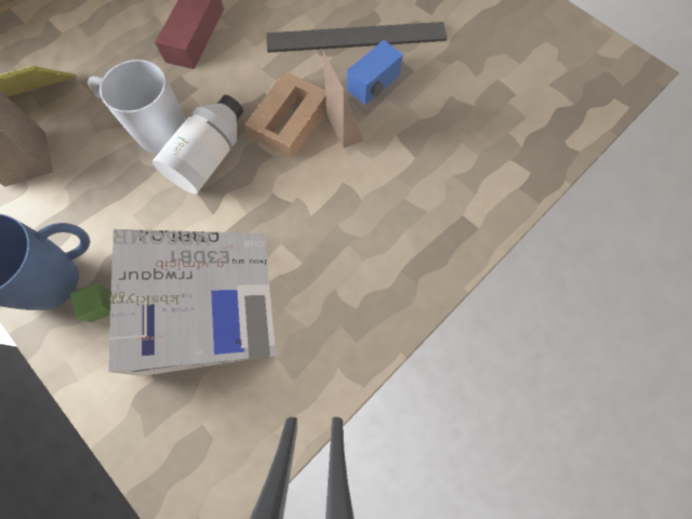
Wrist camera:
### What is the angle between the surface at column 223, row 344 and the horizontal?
24 deg

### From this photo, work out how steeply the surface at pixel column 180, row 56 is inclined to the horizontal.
90 deg

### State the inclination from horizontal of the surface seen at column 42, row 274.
88 deg

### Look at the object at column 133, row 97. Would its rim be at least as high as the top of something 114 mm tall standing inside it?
no

